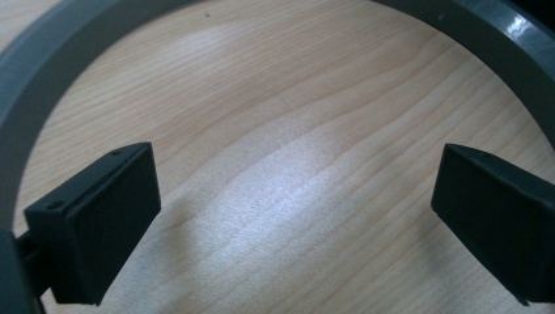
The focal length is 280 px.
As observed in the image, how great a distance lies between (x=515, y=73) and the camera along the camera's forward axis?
0.138 m

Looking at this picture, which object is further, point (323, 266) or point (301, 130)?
point (301, 130)

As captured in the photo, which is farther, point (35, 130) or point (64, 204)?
point (35, 130)

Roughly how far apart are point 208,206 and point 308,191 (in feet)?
0.130

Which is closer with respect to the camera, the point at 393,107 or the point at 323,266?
the point at 323,266

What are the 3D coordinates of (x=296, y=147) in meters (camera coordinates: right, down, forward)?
(0.009, -0.004, 0.123)

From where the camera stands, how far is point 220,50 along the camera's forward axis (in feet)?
0.483

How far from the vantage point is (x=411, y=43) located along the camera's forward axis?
6.07 inches

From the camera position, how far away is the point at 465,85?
14.2cm

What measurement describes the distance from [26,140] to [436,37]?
20.6cm

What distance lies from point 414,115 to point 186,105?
106 mm

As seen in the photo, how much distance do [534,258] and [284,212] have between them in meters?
0.072

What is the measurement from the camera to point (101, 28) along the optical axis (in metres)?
0.137

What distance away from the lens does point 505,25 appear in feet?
0.452

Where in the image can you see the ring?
(59, 46)

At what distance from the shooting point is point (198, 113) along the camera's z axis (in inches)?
5.09

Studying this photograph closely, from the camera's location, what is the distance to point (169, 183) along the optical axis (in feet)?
0.373

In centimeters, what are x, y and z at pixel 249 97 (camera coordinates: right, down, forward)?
(-1.3, -2.8, 13.4)
